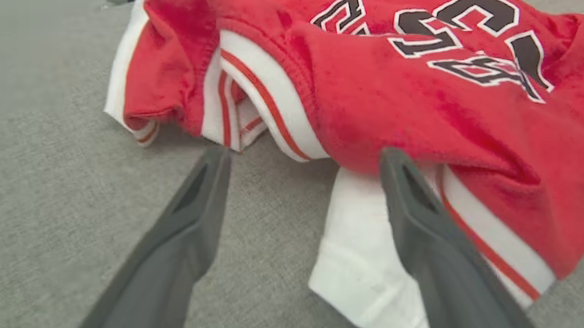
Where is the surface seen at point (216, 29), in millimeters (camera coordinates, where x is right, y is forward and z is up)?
(-33, 175, 60)

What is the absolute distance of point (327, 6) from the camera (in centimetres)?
23.4

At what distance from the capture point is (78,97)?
0.741 feet

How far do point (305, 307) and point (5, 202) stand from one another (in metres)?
0.136

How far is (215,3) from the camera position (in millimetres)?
169

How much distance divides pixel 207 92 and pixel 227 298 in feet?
0.288

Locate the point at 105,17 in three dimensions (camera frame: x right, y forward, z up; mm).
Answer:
(-144, 305, 114)

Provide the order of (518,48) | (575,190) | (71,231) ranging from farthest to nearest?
(518,48) > (71,231) > (575,190)

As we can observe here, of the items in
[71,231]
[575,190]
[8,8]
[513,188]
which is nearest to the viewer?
[513,188]

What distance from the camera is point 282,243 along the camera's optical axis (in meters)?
0.161

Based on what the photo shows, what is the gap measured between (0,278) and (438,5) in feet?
0.852

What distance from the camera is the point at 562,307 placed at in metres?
0.145

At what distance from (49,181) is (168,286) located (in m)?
0.140

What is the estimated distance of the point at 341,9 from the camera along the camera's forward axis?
0.229m

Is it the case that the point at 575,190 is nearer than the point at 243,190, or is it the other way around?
the point at 575,190

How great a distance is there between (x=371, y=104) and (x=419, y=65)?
32 millimetres

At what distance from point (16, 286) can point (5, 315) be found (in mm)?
10

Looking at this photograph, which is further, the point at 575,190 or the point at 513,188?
the point at 575,190

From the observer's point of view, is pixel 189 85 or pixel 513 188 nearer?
pixel 513 188

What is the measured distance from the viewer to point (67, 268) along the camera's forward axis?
0.154m

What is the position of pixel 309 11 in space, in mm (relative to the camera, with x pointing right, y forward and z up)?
(11, 230, 92)

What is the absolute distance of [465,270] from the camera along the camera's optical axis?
66mm

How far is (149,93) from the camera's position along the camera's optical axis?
17.1cm
